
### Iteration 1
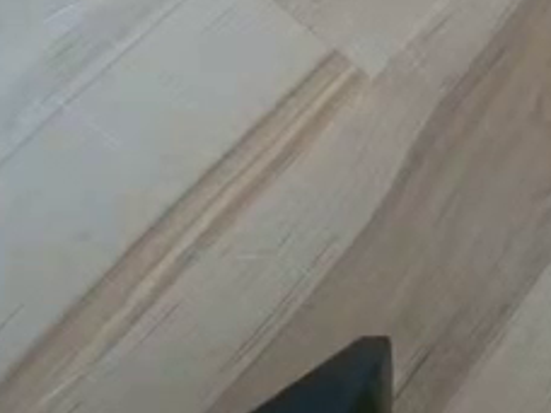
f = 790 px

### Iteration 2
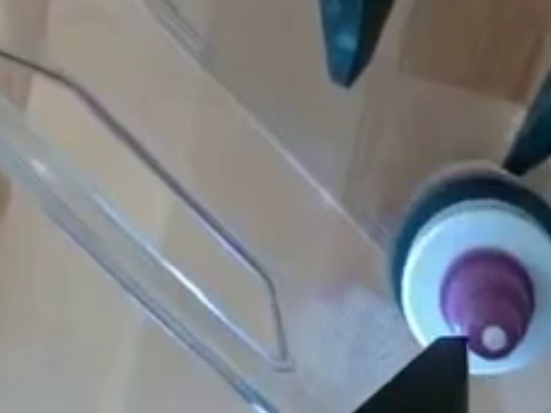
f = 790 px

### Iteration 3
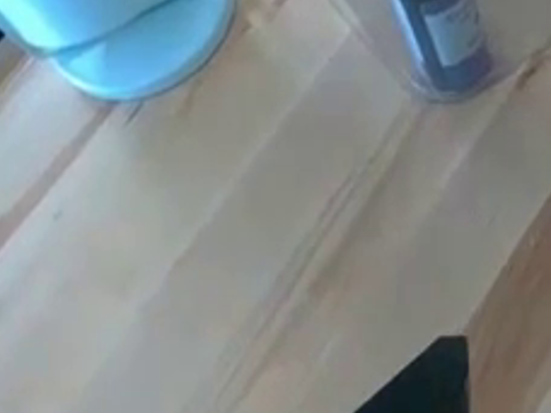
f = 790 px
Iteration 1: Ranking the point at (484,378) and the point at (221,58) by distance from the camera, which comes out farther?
the point at (221,58)
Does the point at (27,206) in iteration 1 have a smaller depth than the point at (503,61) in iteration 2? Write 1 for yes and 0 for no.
1
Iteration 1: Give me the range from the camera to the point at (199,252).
~162 mm
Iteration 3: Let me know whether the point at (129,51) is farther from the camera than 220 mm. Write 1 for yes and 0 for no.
1
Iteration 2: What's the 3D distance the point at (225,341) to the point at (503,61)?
~111 mm
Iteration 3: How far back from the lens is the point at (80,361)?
~387 mm
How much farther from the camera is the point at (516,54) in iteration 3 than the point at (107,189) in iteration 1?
201 mm
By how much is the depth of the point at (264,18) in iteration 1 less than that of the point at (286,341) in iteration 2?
46 mm
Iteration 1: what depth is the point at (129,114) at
~172 mm
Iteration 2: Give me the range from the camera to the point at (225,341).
~232 mm
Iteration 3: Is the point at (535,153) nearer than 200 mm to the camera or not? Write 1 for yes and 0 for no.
0
